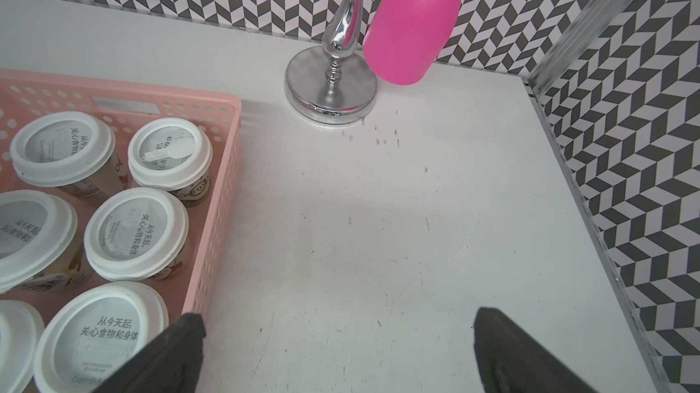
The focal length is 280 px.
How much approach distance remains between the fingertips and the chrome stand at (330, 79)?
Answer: About 14.7 inches.
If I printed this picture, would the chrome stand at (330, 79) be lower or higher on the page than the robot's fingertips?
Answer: Higher.
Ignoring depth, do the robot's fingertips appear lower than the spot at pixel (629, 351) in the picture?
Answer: No.
